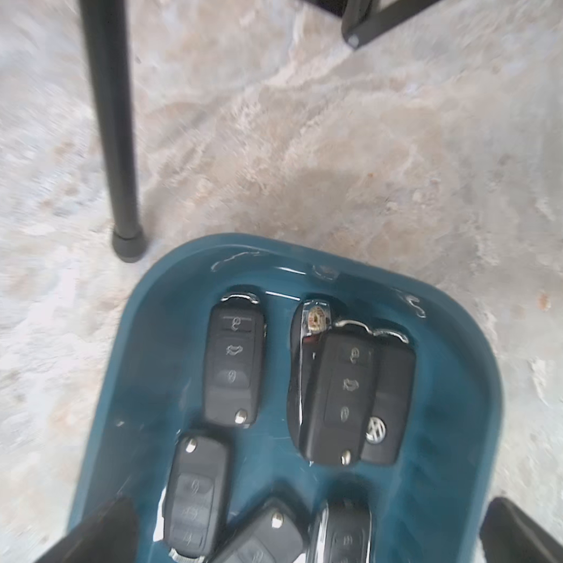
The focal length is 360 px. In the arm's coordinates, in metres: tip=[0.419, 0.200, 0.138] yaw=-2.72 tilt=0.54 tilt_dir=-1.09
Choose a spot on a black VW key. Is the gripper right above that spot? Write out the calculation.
Black VW key: at (340, 392)
Where the gripper would land: (315, 422)
Offset right in the picture ≈ 0.012 m
Offset up in the picture ≈ 0.014 m
Picture right, in the arm's axes = (cos(yaw), sin(yaw)) = (cos(-2.72), sin(-2.72)) = (-0.912, -0.409)
Picture up, in the arm's axes = (-sin(yaw), cos(yaw)) = (0.409, -0.912)
Move = offset right · picture right + offset up · picture up = 0.012 · (-0.912, -0.409) + 0.014 · (0.409, -0.912) = (-0.005, -0.018) m
New position = tip + move = (0.419, 0.200) + (-0.005, -0.018) = (0.414, 0.182) m
Distance to move = √((-0.005)² + (-0.018)²) = 0.019 m
Lined up (within 0.02 m)? 0.019 < 0.02, so yes
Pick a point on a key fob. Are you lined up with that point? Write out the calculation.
Key fob: at (264, 545)
Where the gripper would land: (315, 422)
Offset right in the picture ≈ -0.028 m
Offset up in the picture ≈ -0.069 m
Picture right, in the arm's axes = (cos(yaw), sin(yaw)) = (cos(-2.72), sin(-2.72)) = (-0.912, -0.409)
Picture up, in the arm's axes = (-sin(yaw), cos(yaw)) = (0.409, -0.912)
Move = offset right · picture right + offset up · picture up = -0.028 · (-0.912, -0.409) + (-0.069) · (0.409, -0.912) = (-0.003, 0.074) m
New position = tip + move = (0.419, 0.200) + (-0.003, 0.074) = (0.416, 0.274) m
Distance to move = √((-0.003)² + 0.074²) = 0.074 m
Lined up (within 0.02 m)? 0.074 ≥ 0.02, so no
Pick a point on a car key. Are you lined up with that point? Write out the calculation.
Car key: at (200, 471)
Where the gripper would land: (315, 422)
Offset right in the picture ≈ -0.065 m
Offset up in the picture ≈ -0.031 m
Picture right, in the arm's axes = (cos(yaw), sin(yaw)) = (cos(-2.72), sin(-2.72)) = (-0.912, -0.409)
Picture up, in the arm's axes = (-sin(yaw), cos(yaw)) = (0.409, -0.912)
Move = offset right · picture right + offset up · picture up = -0.065 · (-0.912, -0.409) + (-0.031) · (0.409, -0.912) = (0.047, 0.055) m
New position = tip + move = (0.419, 0.200) + (0.047, 0.055) = (0.466, 0.255) m
Distance to move = √(0.047² + 0.055²) = 0.072 m
Lined up (within 0.02 m)? 0.072 ≥ 0.02, so no
